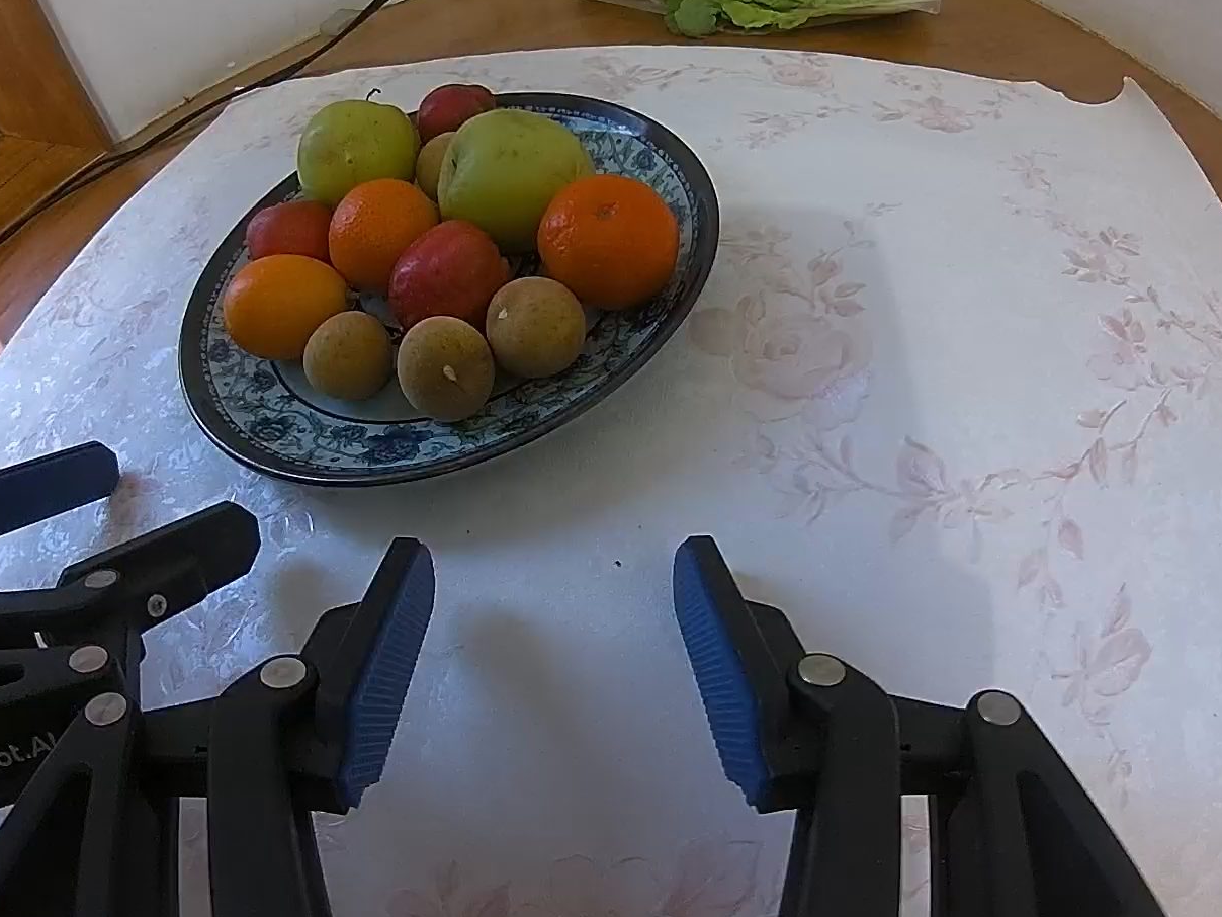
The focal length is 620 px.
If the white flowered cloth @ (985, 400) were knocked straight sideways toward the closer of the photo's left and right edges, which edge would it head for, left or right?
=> right
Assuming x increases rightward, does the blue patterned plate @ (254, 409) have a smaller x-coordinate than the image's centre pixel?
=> yes
